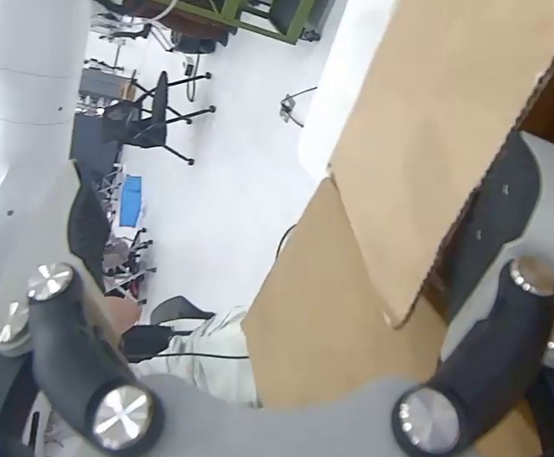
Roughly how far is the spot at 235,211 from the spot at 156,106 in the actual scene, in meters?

1.28

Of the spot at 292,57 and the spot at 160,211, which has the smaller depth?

spot at 292,57

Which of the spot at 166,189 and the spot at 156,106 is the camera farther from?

spot at 166,189

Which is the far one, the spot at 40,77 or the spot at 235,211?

spot at 235,211

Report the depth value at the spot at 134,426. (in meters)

0.06

